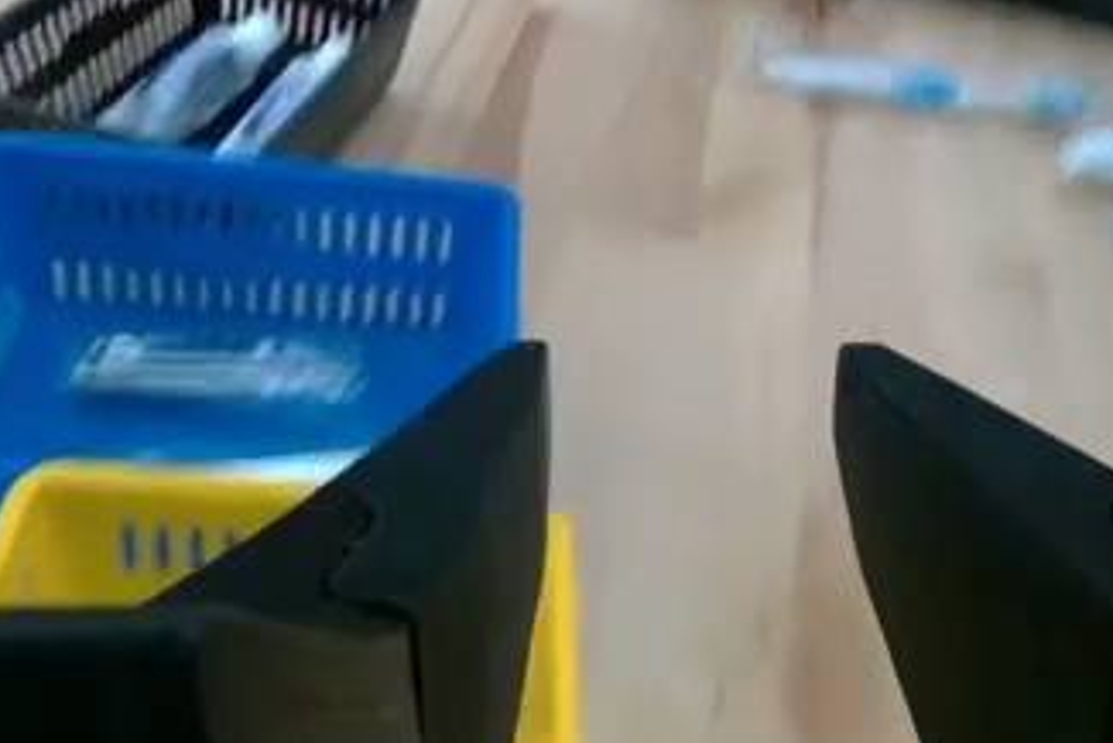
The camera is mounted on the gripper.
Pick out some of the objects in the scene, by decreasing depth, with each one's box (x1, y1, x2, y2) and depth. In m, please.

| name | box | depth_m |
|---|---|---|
| blue and white tube | [760, 51, 1092, 127] | 0.511 |
| clear plastic package | [96, 10, 284, 140] | 0.410 |
| blue and white tube | [216, 34, 353, 158] | 0.393 |
| clear plastic package | [72, 332, 363, 407] | 0.323 |

